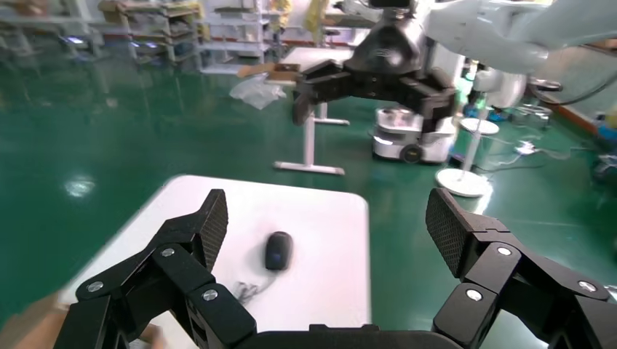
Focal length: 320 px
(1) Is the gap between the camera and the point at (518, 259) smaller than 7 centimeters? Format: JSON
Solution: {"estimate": false}
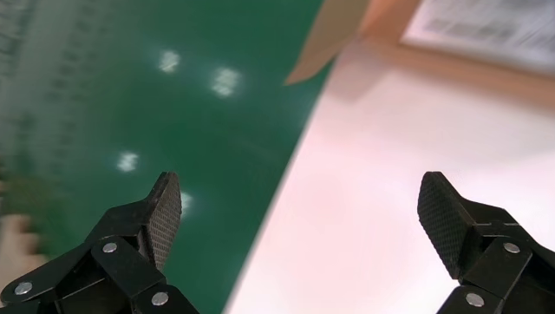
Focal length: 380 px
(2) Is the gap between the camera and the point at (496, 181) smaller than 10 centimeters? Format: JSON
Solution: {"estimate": false}
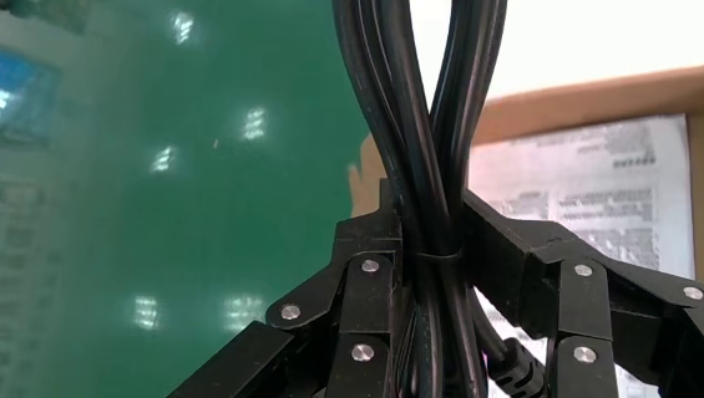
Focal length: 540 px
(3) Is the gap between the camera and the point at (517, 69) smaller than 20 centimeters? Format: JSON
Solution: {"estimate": false}
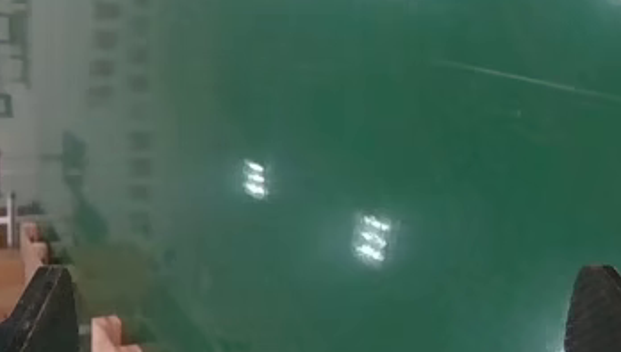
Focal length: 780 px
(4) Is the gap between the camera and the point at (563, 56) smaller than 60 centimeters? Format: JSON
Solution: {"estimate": true}
